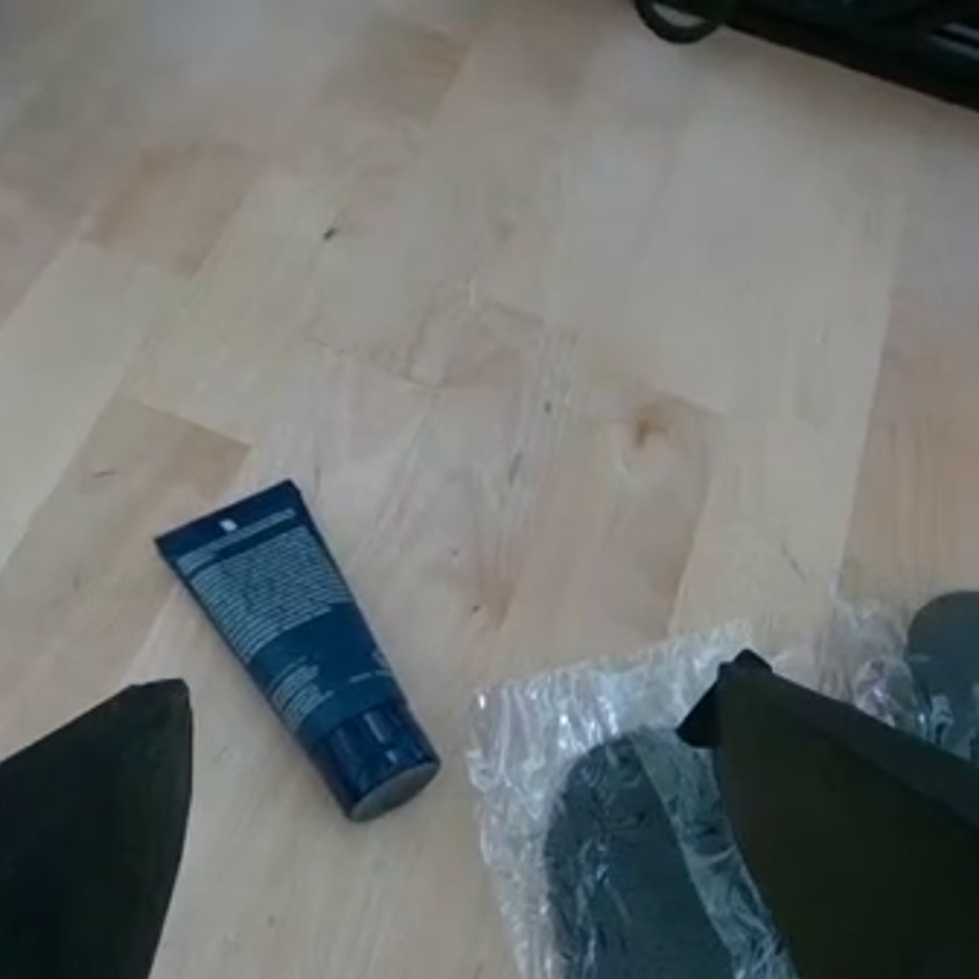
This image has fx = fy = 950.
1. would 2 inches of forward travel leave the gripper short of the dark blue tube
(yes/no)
yes
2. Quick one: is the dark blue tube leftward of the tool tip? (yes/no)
yes
